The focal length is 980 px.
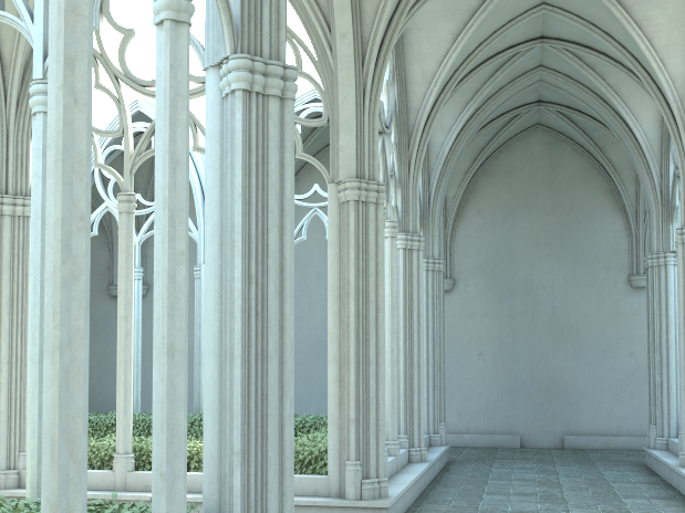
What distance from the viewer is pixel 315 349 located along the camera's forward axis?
2455 centimetres

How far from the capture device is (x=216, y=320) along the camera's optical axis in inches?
277

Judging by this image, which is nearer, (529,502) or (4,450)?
(4,450)

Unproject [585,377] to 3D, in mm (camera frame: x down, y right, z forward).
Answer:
(2874, 5757, 23283)

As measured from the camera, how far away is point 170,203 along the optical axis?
5487 millimetres

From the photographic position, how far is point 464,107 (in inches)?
752

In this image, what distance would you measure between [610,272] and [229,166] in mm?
17976

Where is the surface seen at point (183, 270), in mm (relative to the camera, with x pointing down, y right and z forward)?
(78, -894, 5482)

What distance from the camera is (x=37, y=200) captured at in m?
7.45

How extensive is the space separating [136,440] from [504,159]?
1400 centimetres

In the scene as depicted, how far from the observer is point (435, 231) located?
64.3ft

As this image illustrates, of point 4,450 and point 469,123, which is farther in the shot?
point 469,123

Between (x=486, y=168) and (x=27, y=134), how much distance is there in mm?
13862

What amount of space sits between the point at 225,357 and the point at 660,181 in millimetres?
13878

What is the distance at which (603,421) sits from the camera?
23.1m

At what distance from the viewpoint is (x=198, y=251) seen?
68.8 ft

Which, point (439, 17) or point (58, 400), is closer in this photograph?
point (58, 400)

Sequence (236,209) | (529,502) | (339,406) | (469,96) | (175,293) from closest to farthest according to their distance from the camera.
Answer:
(175,293) → (236,209) → (339,406) → (529,502) → (469,96)

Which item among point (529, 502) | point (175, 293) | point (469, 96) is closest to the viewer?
point (175, 293)

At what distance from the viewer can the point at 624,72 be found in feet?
54.7

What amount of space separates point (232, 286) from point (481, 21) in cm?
957

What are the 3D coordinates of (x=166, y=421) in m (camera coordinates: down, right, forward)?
(0.91, -0.97, 5.33)

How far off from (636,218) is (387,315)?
1093 cm
